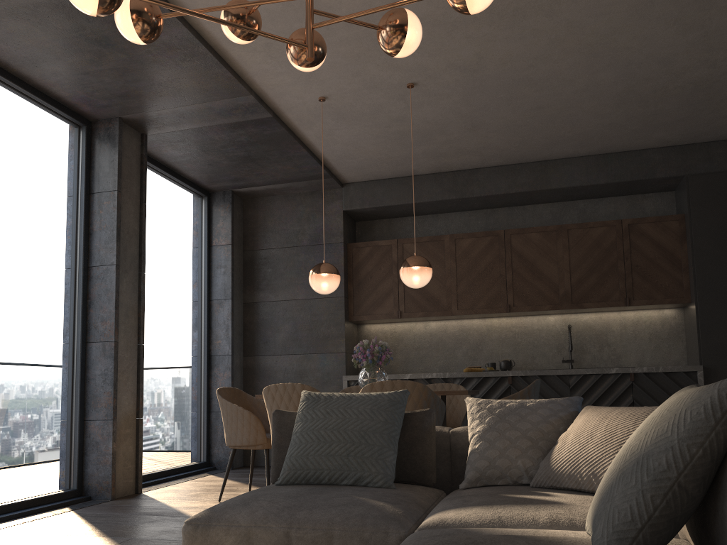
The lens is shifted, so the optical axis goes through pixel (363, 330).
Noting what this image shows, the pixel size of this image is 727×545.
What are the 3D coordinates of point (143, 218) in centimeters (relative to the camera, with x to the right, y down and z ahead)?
(-185, -94, 527)

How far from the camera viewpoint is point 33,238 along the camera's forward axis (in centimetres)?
448

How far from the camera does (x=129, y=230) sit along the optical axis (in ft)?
16.8

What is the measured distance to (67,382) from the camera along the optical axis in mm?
4736

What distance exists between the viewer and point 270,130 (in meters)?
5.34

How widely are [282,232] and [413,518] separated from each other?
206 inches

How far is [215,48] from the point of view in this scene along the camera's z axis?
13.6 ft

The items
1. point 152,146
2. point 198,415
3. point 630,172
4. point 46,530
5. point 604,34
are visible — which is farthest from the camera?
point 198,415

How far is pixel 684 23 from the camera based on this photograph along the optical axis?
156 inches

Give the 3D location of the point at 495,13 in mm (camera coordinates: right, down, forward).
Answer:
(809, -1933, 3832)

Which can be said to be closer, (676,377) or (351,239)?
(676,377)

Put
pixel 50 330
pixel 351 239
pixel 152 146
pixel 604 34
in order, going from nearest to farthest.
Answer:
1. pixel 604 34
2. pixel 50 330
3. pixel 152 146
4. pixel 351 239

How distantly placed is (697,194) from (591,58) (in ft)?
7.30

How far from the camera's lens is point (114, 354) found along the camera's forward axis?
15.8 ft

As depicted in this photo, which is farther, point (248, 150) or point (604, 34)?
point (248, 150)

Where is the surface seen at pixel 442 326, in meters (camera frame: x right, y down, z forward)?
(0.87, -0.04, 6.91)

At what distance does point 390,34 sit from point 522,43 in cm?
200

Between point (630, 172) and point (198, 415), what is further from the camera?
point (198, 415)

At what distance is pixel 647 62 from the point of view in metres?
4.44

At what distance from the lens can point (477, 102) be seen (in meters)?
5.00

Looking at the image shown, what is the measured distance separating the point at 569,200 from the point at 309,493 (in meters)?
5.25

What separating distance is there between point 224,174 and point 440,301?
8.43 ft

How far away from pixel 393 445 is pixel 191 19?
2.91m
